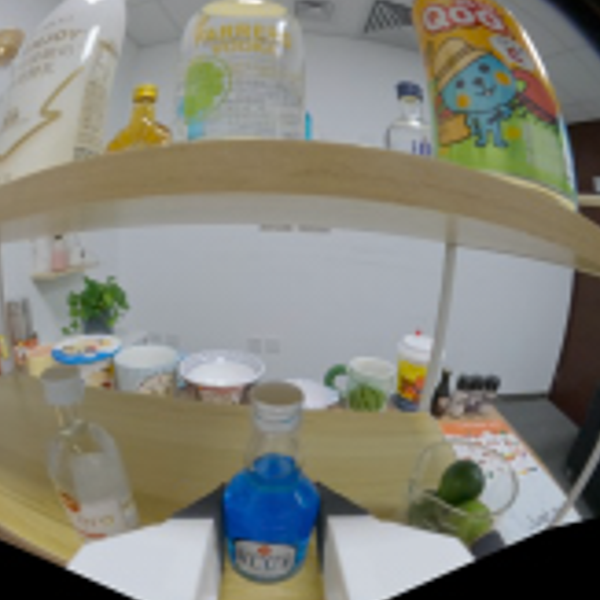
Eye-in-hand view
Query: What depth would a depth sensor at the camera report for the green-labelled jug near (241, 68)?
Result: 6.4 cm
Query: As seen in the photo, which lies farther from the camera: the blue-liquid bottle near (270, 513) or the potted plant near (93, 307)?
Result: the potted plant
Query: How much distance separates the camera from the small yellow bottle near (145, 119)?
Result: 17.3 cm
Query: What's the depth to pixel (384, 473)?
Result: 19.7 cm
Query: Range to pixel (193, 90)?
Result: 6.7 cm
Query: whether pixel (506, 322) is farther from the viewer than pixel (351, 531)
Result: yes
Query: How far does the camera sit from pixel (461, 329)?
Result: 202.5 cm
